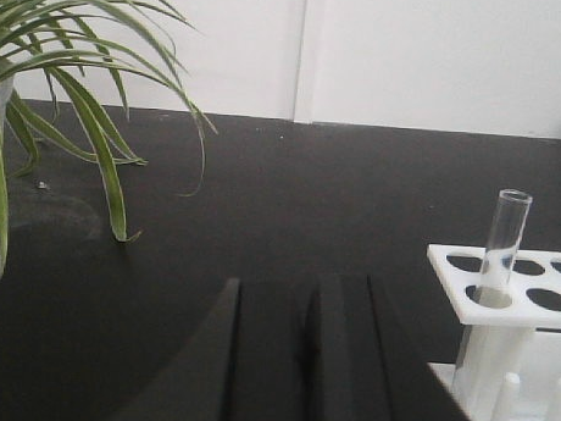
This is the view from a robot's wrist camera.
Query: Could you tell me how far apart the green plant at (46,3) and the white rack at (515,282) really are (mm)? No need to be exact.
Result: 385
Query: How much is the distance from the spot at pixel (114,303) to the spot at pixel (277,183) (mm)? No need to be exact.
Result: 263
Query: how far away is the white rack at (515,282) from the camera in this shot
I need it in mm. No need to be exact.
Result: 325
